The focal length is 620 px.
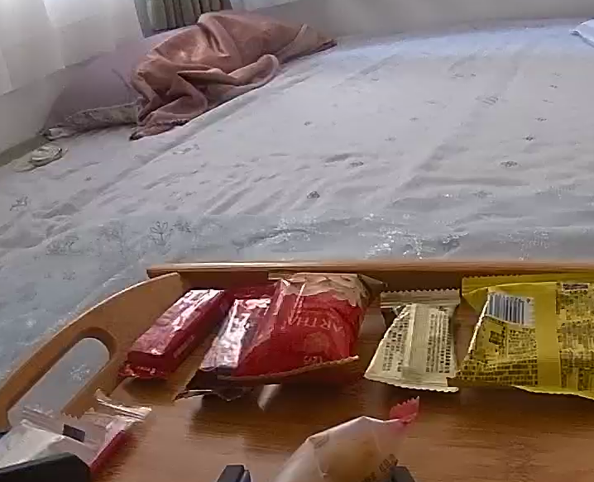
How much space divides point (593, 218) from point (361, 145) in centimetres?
31.8

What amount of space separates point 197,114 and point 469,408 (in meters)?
0.904

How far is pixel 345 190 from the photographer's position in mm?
536

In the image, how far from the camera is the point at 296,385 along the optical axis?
28.7 cm

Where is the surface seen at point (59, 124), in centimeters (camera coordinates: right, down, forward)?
(-53.7, -27.8, 132.7)

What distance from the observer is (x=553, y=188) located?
437mm

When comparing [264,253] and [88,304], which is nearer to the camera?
[88,304]

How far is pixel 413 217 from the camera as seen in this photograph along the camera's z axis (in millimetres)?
441

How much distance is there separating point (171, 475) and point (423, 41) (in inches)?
49.72

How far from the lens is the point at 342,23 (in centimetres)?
165.2

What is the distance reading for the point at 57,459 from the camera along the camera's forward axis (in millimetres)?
170

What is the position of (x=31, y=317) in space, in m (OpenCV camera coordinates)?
(-0.185, 0.048, 0.401)

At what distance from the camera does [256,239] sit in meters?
0.472

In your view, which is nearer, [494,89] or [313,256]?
[313,256]

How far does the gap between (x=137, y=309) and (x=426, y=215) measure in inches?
8.35

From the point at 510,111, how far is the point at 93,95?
90.2 centimetres

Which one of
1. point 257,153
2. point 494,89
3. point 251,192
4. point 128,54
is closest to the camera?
point 251,192

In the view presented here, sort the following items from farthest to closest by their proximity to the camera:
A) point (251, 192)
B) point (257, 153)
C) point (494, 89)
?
point (494, 89)
point (257, 153)
point (251, 192)

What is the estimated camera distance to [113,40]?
56.57 inches

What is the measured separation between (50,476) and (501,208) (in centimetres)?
34.9

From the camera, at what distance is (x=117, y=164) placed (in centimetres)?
88.3

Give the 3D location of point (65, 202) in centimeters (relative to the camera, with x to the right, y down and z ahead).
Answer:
(-28.1, -5.3, 71.9)

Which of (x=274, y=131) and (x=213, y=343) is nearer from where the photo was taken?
(x=213, y=343)
